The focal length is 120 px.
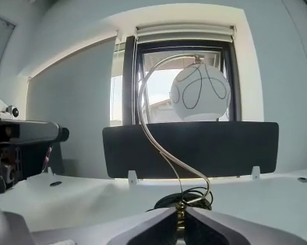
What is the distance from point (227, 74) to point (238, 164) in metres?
0.698

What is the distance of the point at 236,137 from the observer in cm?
37.8

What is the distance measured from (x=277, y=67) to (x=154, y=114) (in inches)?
34.69

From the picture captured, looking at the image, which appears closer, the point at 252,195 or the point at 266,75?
the point at 252,195

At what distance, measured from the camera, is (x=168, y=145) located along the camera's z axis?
1.469ft

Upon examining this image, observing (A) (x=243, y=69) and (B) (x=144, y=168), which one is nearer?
(B) (x=144, y=168)

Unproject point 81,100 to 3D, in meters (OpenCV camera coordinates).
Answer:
(-0.506, -0.166, 0.827)

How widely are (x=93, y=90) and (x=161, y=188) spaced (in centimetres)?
74.8

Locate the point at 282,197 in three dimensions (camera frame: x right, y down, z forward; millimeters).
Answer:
(386, 215, 168)

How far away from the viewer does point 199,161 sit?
16.20 inches

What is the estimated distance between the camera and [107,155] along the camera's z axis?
52.3 cm

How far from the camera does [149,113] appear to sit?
3.140 ft

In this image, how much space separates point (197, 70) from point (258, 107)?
518 millimetres

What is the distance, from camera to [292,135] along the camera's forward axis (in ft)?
1.187

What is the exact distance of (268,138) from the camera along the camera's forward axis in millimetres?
339

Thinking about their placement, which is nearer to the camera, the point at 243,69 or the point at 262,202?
the point at 262,202

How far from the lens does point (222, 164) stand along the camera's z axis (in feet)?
1.270
